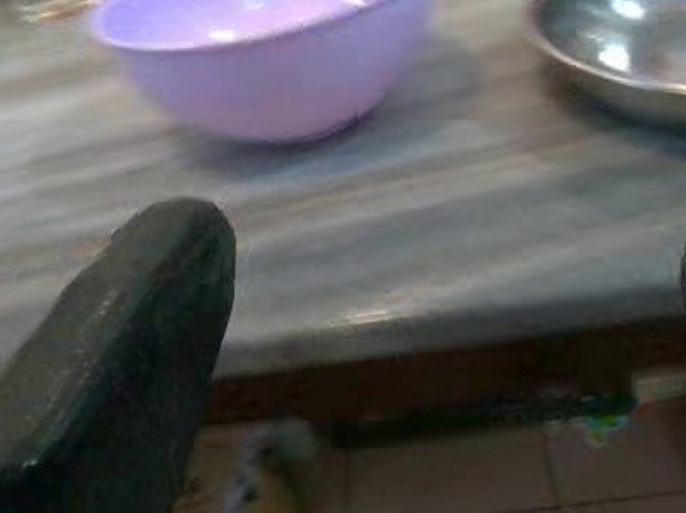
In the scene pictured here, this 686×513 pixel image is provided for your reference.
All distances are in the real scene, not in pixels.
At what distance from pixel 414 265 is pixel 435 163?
56mm

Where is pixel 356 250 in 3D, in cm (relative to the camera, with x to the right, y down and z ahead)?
(0.5, -0.2, 23.1)

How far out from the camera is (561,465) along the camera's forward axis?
92.5cm

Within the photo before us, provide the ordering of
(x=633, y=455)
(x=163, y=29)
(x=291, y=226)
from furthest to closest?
1. (x=633, y=455)
2. (x=163, y=29)
3. (x=291, y=226)

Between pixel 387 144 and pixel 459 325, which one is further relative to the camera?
pixel 387 144

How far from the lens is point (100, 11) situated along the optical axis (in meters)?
0.28

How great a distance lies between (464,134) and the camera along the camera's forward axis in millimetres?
267

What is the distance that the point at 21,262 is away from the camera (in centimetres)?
27.2

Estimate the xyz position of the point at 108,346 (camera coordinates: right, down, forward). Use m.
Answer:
(-0.021, 0.008, 0.067)

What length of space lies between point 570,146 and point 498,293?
2.99 inches

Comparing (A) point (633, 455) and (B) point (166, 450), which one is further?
(A) point (633, 455)

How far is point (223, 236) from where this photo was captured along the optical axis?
0.318 ft

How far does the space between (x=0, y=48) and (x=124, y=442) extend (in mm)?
485

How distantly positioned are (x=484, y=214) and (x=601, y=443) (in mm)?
813

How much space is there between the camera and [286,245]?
241 millimetres

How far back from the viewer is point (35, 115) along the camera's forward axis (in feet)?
1.24

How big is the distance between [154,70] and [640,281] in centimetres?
17.4

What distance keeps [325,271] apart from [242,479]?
2.260 ft

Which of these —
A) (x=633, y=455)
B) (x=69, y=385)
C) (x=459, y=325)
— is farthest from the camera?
(x=633, y=455)

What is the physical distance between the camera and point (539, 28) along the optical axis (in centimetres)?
26.7

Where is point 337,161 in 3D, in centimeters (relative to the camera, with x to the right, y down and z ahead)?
(-0.1, -3.7, 27.4)

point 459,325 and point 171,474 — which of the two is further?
point 459,325

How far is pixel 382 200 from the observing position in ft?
0.81
